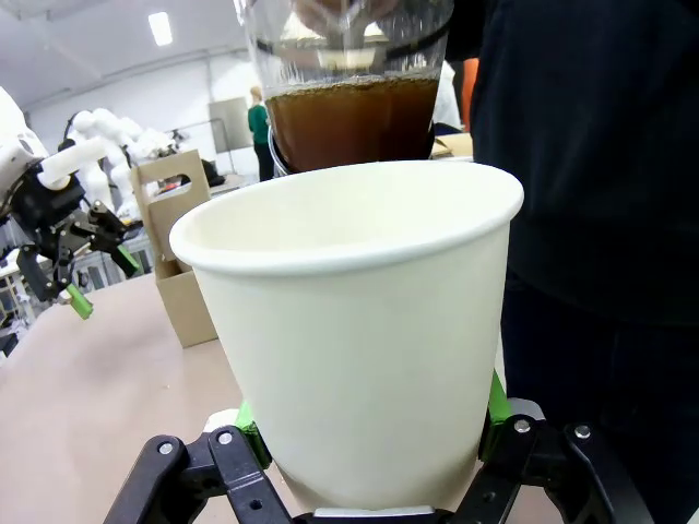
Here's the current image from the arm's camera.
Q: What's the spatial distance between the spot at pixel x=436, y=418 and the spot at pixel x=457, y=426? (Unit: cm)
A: 1.0
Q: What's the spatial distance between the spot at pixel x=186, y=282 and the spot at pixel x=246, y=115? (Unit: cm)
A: 563.7
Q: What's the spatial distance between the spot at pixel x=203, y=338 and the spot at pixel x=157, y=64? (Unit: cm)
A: 610.2
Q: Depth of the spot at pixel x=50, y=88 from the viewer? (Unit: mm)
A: 3935
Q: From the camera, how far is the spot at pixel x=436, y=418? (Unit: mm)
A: 82
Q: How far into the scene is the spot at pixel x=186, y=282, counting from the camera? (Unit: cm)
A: 42.8
